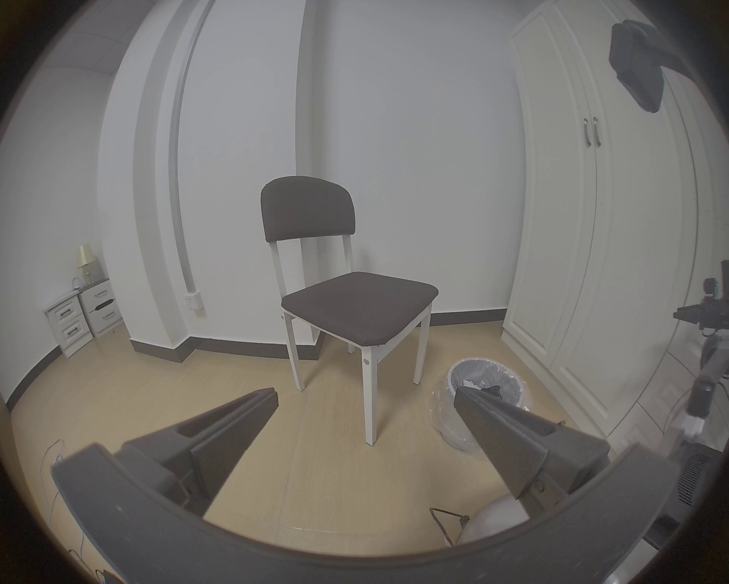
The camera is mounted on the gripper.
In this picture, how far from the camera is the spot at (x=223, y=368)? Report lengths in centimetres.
The depth is 83.1 cm.

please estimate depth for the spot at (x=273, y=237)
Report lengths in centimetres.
Estimated at 52.5 cm.

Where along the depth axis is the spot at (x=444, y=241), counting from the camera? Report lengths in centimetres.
The camera is 102.3 cm from the spot at (x=444, y=241).

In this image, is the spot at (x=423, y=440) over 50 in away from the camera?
nope

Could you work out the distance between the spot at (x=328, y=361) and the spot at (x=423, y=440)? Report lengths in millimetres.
It comes to 569 mm.

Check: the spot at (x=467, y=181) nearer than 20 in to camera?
nope

